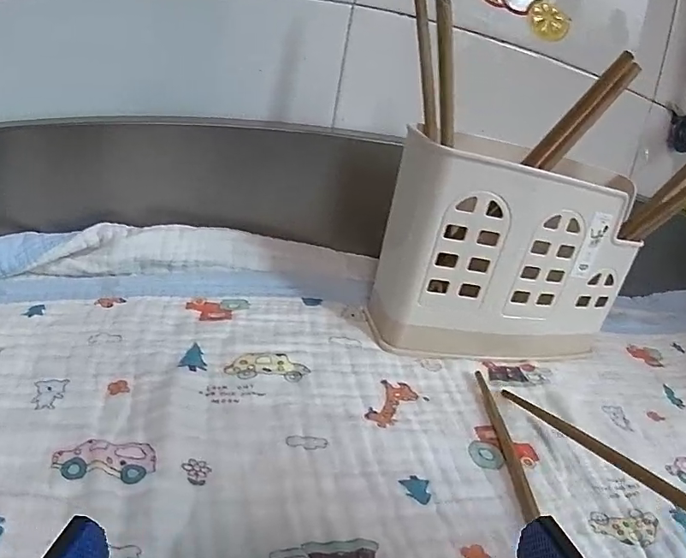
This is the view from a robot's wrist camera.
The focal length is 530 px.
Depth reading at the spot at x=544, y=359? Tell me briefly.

It's 37.6 cm away.

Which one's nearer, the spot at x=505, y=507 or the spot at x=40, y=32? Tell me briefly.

The spot at x=505, y=507, it seems.

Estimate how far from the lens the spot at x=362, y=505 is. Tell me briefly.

Looks like 22.8 cm.

